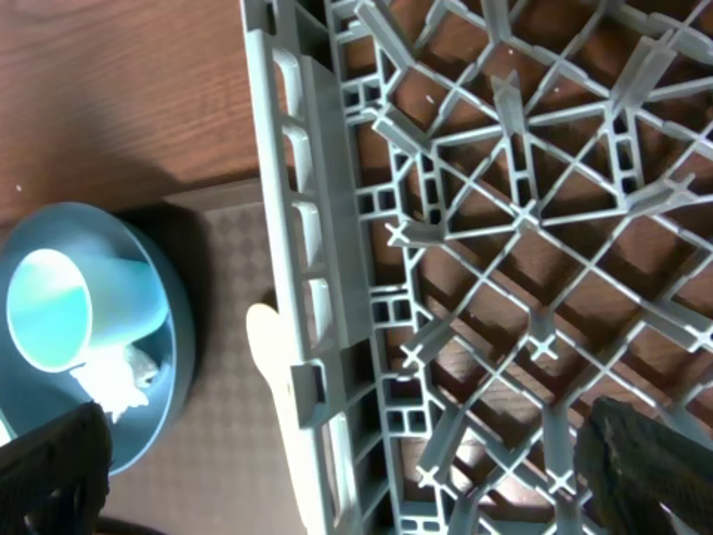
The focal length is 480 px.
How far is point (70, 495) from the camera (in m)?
0.084
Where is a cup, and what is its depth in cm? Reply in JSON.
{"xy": [69, 326], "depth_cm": 33.2}
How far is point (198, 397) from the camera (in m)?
0.368
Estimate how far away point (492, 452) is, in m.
0.267
